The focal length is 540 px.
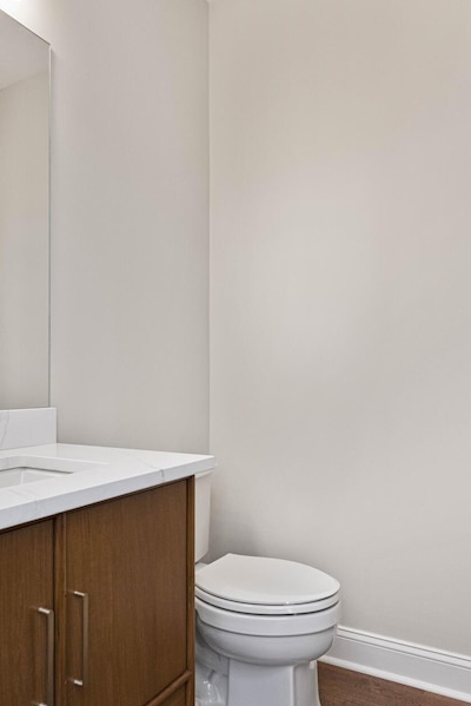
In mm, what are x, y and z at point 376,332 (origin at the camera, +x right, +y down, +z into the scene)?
(506, -70, 1908)

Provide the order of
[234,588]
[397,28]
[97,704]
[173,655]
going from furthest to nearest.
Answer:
1. [397,28]
2. [234,588]
3. [173,655]
4. [97,704]

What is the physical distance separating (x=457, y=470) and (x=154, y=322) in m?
1.16

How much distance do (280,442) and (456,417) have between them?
67cm

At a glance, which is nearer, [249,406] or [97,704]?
[97,704]

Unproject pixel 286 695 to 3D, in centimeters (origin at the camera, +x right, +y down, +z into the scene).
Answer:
(14, 96, 148)

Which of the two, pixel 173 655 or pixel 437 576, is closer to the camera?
pixel 173 655

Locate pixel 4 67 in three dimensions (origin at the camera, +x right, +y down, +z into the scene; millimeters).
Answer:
(-595, -736, 1460)

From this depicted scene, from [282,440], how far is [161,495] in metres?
1.03

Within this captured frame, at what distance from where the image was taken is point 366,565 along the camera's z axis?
75.3 inches

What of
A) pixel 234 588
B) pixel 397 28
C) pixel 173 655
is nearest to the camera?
pixel 173 655

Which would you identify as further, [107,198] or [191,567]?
[107,198]

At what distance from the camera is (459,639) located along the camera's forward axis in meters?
1.73

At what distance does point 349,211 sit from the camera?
6.47ft

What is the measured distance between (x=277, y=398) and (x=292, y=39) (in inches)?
55.0

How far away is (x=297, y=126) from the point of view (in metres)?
2.09

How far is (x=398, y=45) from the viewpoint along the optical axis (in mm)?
1891

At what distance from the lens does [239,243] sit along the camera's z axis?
223 cm

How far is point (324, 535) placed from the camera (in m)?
2.00

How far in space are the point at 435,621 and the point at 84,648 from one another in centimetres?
133

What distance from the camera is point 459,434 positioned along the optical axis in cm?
175

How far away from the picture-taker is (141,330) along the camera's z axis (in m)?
1.90

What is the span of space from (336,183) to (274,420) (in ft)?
3.04
